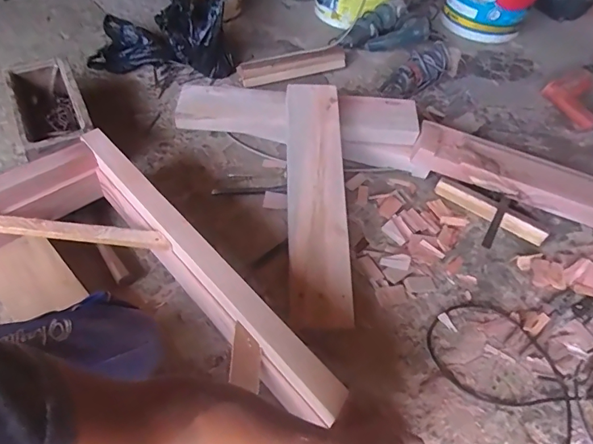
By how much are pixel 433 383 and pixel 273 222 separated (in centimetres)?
43.3

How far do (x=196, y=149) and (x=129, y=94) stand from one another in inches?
11.66

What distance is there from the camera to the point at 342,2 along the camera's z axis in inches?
56.84

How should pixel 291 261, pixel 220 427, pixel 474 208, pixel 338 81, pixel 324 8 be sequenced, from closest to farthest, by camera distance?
pixel 220 427
pixel 291 261
pixel 474 208
pixel 338 81
pixel 324 8

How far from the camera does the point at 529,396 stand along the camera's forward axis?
76.9 centimetres

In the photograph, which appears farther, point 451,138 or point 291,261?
point 451,138

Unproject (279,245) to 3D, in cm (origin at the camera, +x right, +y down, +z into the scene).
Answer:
(-3.6, 4.8, 90.1)

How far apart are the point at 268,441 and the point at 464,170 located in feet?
2.65

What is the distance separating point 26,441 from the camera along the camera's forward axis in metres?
0.20

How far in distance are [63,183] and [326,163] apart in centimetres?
50.4

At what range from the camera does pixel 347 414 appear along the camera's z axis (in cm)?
53.0

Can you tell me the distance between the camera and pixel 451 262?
92.7cm

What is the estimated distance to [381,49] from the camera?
1399 millimetres

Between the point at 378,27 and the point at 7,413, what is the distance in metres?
1.46

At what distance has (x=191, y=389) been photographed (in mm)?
316

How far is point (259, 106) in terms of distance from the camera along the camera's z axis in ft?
3.35

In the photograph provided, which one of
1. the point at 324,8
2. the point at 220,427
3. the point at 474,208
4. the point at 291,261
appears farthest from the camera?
the point at 324,8

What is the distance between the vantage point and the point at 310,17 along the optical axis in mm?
1491

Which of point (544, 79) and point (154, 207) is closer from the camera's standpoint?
point (154, 207)

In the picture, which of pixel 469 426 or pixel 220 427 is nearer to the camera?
pixel 220 427

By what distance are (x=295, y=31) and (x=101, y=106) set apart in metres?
0.69

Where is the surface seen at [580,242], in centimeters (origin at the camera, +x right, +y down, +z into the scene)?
(60.0, 4.4, 98.8)

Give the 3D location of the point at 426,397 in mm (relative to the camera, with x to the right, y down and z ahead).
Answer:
(217, 295, 752)
